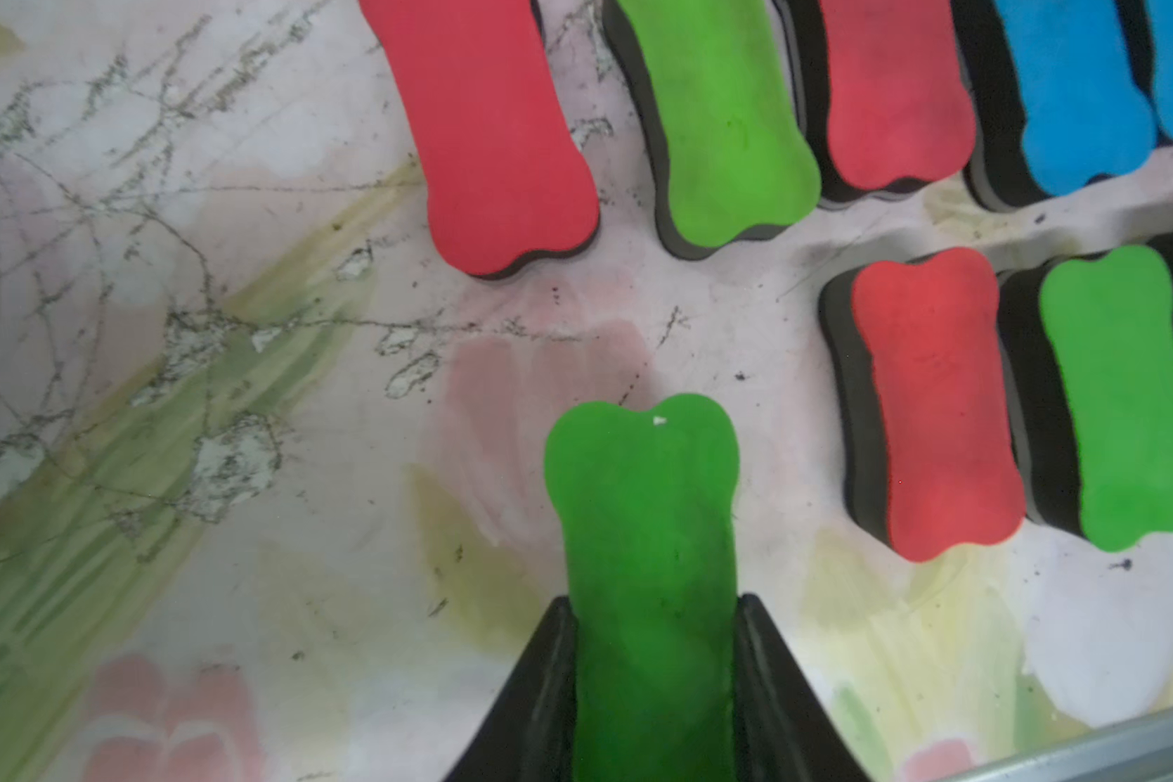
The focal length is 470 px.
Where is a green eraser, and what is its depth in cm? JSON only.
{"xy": [642, 473], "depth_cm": 9.0}
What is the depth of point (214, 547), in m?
0.120
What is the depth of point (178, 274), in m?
0.118
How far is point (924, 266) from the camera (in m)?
0.117
